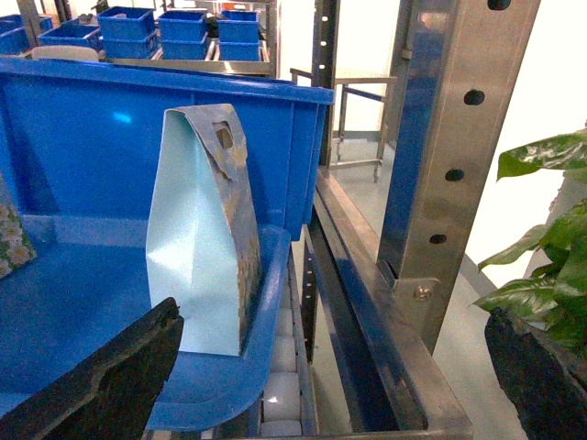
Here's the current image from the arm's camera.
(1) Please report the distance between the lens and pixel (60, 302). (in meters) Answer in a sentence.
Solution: The camera is separated from pixel (60, 302) by 0.297 metres.
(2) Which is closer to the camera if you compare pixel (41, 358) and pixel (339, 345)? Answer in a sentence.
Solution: Of pixel (41, 358) and pixel (339, 345), the lower depth value goes to pixel (41, 358).
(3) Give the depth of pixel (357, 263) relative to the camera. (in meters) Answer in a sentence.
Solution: Measured from the camera, pixel (357, 263) is 0.329 metres away.
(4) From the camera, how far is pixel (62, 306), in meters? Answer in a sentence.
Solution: The camera is separated from pixel (62, 306) by 0.293 metres.
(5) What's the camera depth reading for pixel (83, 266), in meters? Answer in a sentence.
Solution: Relative to the camera, pixel (83, 266) sits at a depth of 0.347 metres.
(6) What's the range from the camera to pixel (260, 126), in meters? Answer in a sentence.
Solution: Along the camera's viewing axis, pixel (260, 126) is 0.372 metres out.
